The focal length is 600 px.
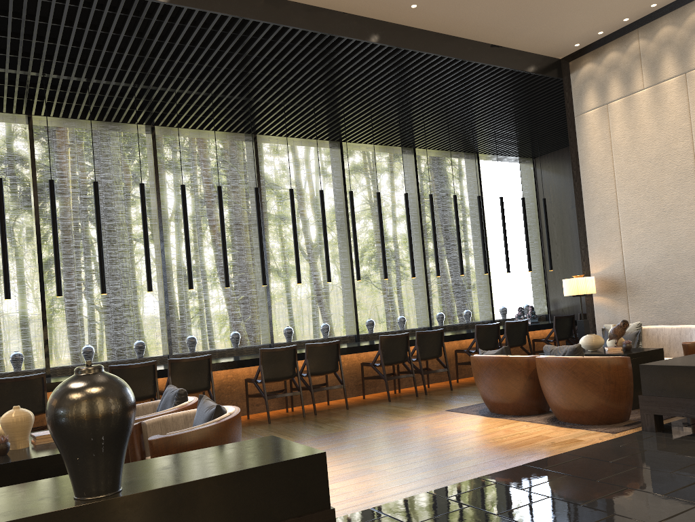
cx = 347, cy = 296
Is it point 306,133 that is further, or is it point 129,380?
point 306,133

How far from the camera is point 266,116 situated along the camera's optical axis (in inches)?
331

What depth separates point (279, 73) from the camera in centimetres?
702

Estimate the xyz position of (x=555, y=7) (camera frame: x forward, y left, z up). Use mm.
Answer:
(6411, -2220, 3085)

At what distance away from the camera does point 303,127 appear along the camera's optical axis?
356 inches

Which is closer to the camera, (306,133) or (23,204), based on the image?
(23,204)

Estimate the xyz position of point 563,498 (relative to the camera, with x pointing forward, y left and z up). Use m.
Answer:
(3.27, -1.17, -1.10)

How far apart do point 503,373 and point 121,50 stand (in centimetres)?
504

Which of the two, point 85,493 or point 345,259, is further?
point 345,259

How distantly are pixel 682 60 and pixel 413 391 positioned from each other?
502 centimetres

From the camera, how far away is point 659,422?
462 centimetres

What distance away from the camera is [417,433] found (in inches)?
212

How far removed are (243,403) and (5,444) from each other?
4241 mm

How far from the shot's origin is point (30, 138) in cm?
747

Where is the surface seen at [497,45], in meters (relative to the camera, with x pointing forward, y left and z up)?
(7.24, -1.81, 3.02)

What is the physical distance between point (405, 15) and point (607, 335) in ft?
13.6

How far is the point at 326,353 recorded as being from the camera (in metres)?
7.12

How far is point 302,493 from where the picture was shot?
252cm

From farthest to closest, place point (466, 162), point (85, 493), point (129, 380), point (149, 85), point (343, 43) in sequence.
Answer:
1. point (466, 162)
2. point (149, 85)
3. point (343, 43)
4. point (129, 380)
5. point (85, 493)

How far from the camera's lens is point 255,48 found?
20.7 feet

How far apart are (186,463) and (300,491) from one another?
1.69 feet

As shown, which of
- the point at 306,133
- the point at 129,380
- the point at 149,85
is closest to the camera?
the point at 129,380

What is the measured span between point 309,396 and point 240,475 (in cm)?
547
